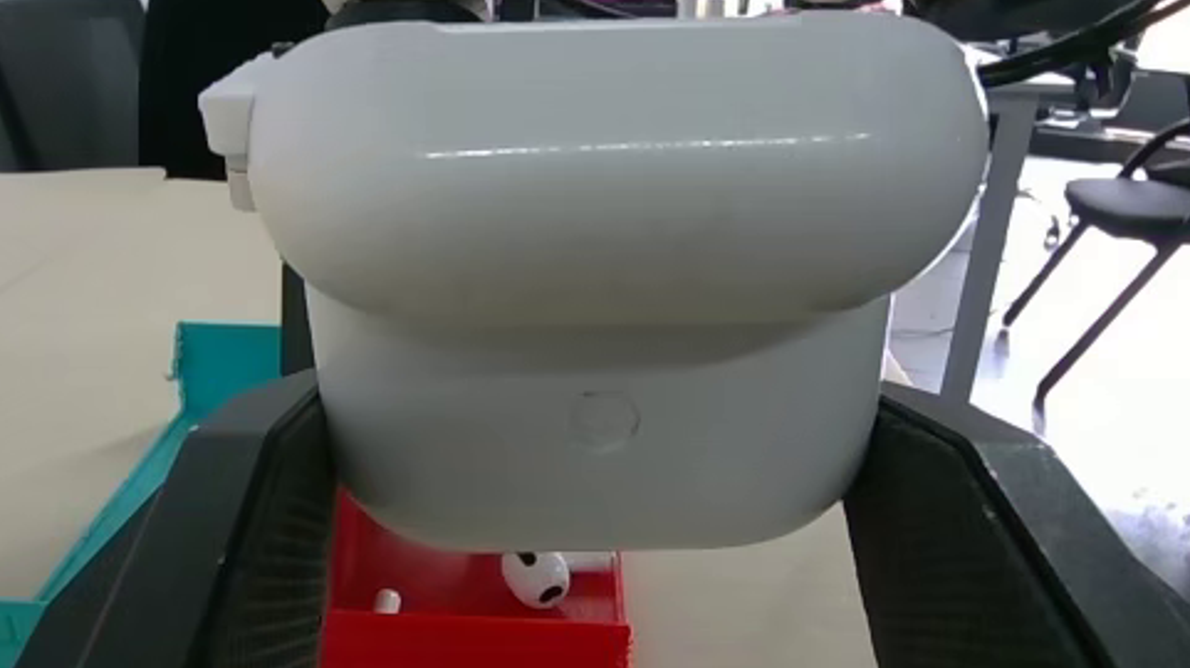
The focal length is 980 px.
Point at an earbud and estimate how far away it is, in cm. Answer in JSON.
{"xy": [538, 575], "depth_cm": 25.4}
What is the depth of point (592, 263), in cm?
7.2
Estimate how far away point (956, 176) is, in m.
0.071
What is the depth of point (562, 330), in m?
0.081
